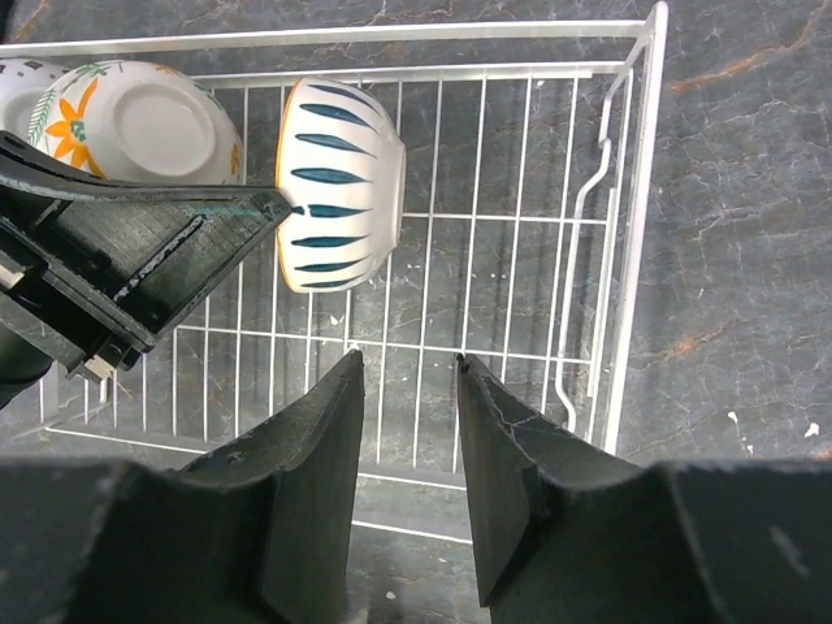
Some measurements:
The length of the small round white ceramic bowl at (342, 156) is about 10 cm.
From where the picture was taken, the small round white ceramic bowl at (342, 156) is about 23 cm away.
